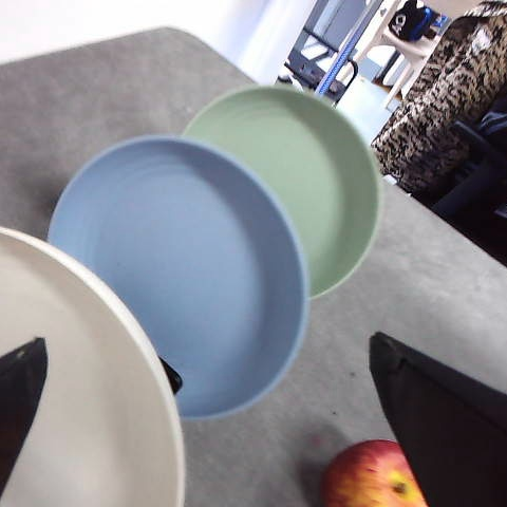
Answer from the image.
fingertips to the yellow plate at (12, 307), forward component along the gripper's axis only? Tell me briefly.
Still 11.3 cm.

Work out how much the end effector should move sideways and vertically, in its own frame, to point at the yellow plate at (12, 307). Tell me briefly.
Move 10.4 cm to the left and 4.3 cm down.

